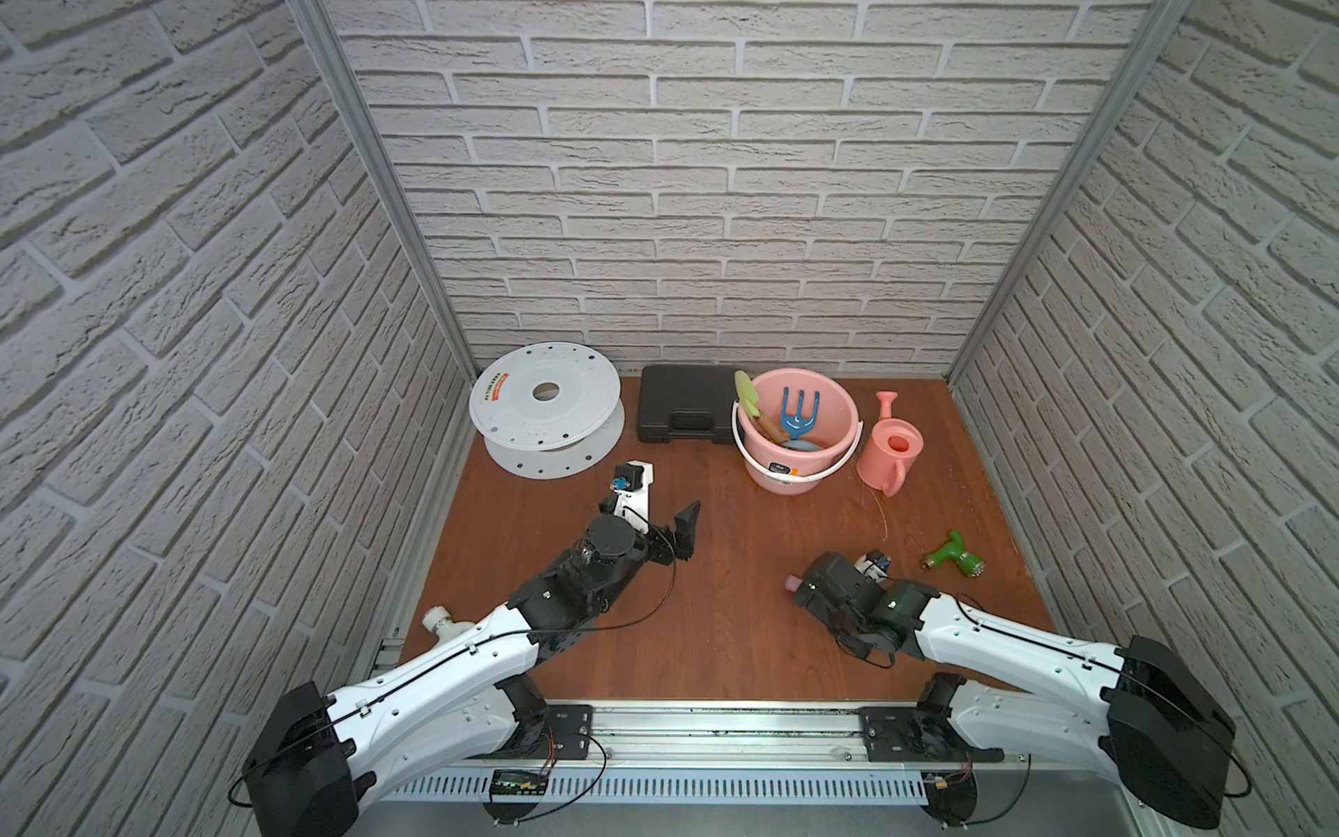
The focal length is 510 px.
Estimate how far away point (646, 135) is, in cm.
84.2
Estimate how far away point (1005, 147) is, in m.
0.857
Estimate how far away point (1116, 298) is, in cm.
79.5
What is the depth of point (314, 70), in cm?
74.0
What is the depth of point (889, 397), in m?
1.042
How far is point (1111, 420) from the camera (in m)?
0.801
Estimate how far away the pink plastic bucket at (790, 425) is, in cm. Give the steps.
Edges: (745, 470), (836, 380)
Physical size ≈ 24.7 cm
Size in the image = √((836 - 745)² + (470 - 380)²) = 128 px
Depth = focal length × physical size / size in the image = 510 × 24.7 / 128 = 98.4 cm
